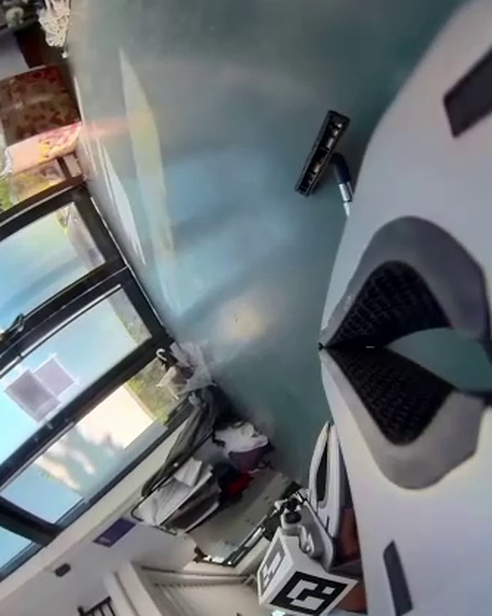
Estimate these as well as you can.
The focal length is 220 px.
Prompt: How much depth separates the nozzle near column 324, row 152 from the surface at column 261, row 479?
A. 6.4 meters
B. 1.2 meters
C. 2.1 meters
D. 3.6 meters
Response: C.

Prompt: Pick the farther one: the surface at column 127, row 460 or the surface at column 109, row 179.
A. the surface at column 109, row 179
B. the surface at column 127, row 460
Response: B.

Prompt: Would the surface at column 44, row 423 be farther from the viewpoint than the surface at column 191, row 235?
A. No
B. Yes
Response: B.

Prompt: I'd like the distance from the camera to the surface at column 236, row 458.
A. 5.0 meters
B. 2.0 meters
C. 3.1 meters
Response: B.

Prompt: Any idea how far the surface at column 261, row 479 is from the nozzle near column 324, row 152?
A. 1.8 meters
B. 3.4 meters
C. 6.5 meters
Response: B.

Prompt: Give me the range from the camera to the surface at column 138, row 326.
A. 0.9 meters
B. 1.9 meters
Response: B.

